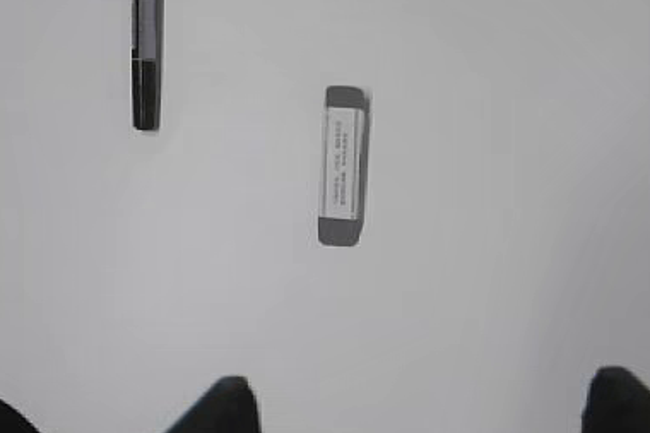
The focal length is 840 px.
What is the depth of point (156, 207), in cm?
35.2
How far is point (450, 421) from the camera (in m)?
0.356
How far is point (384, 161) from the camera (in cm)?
35.0
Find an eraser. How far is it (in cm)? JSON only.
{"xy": [341, 165], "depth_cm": 34.0}
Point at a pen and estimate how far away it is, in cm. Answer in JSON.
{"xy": [147, 0], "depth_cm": 33.9}
